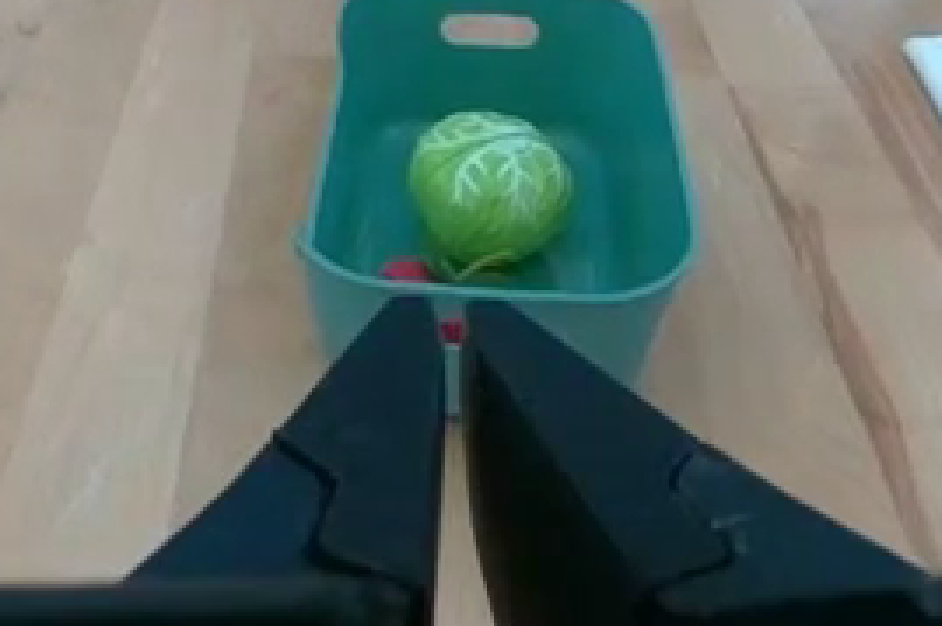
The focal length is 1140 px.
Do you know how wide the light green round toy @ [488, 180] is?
0.046 m
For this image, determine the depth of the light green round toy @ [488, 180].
0.329 m
